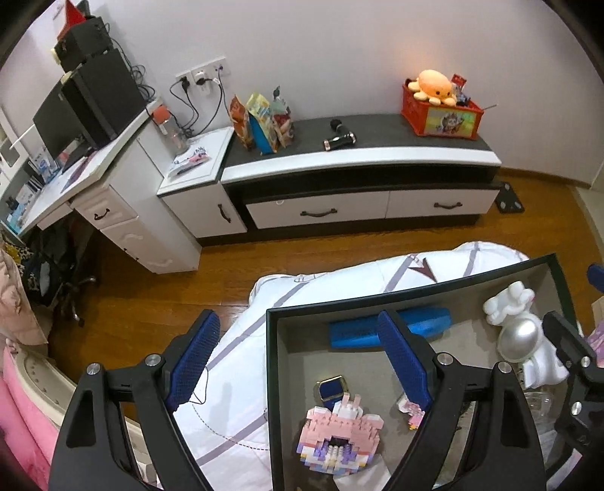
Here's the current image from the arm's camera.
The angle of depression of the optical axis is 52 deg.
